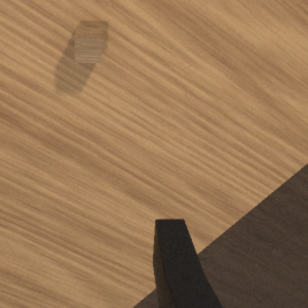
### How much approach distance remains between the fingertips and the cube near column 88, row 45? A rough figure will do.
20 cm

